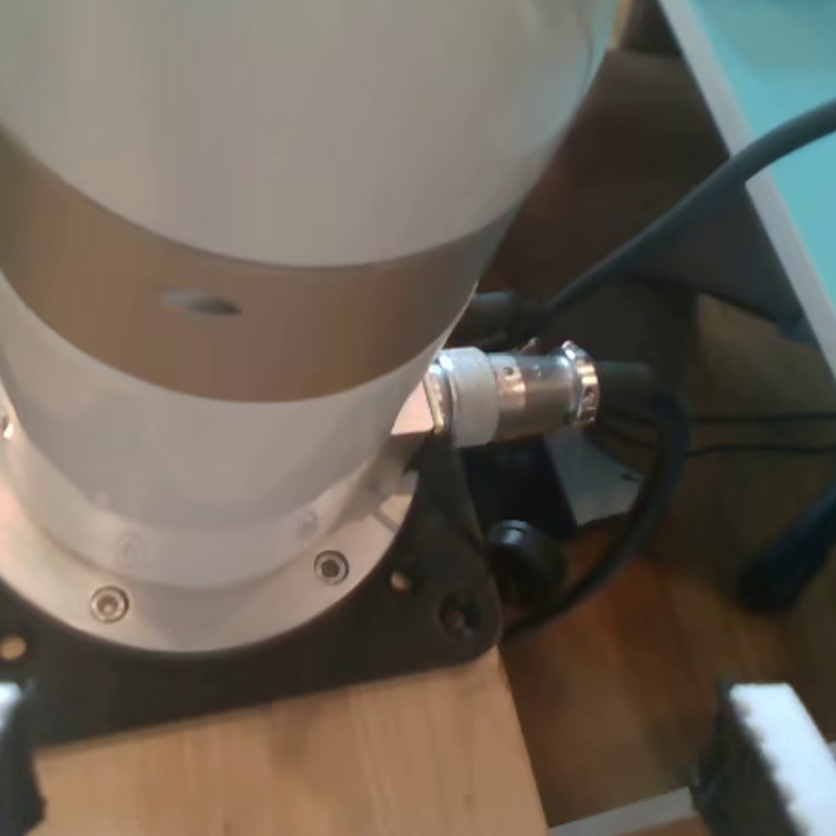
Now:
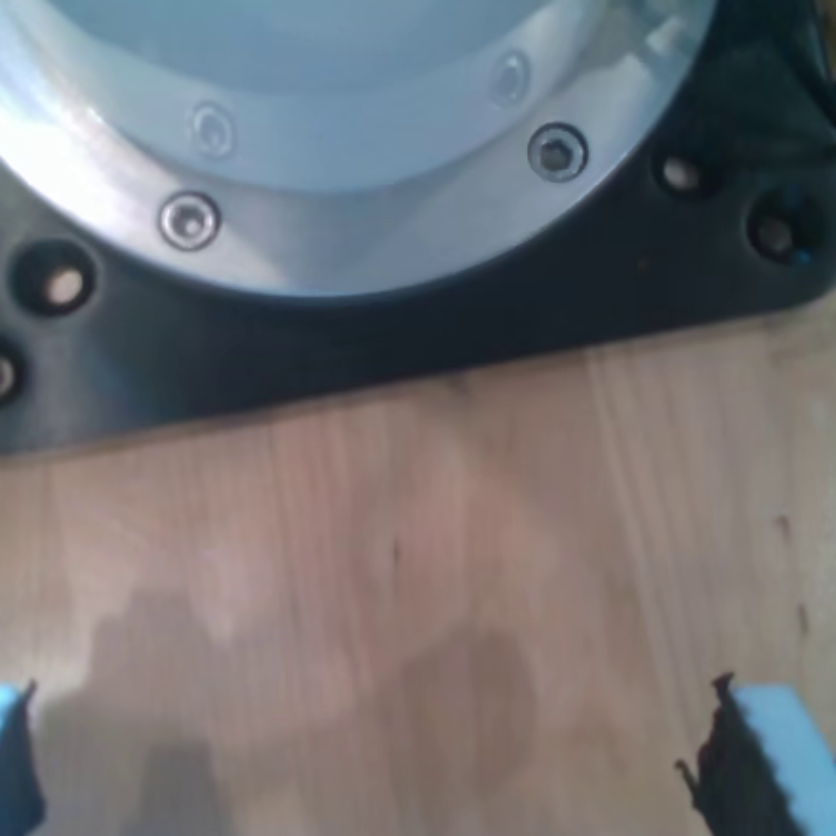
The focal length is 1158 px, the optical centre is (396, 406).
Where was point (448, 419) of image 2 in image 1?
[261, 735]
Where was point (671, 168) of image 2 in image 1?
[395, 578]
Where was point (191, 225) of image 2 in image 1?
[109, 607]
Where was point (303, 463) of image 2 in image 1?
[166, 766]
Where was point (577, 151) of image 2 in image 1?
[342, 567]
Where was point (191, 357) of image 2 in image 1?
[96, 693]
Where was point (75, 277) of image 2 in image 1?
[20, 642]
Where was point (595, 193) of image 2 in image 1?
[352, 591]
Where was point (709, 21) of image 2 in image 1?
[412, 500]
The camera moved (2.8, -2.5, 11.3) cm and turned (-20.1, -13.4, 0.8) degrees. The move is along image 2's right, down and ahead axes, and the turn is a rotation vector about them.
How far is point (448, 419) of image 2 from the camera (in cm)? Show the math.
Same point in image 1: (261, 735)
Lens distortion: small
Corrected for the turn = (261, 735) rotated by (20.1, 13.4, -0.8) degrees = (537, 318)
Shift in y = 318 - 419 = -101 px
Pixels from centre = 318 - 406 = -88 px
Depth = (focal length * move down - pixels from centre * move ahead) / shift = (1158 * (-2.5) - (-88) * 11.3) / (-101) = (-2895 - (-994.4)) / (-101) = -1900.6 / (-101) = 18.8 cm
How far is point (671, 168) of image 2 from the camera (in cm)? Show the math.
Same point in image 1: (395, 578)
Lens distortion: small
Corrected for the turn = (395, 578) rotated by (20.1, 13.4, -0.8) degrees = (675, 162)
Shift in y = 162 - 168 = -6 px, too small to triangulate
Estimated depth: about 16.4 cm
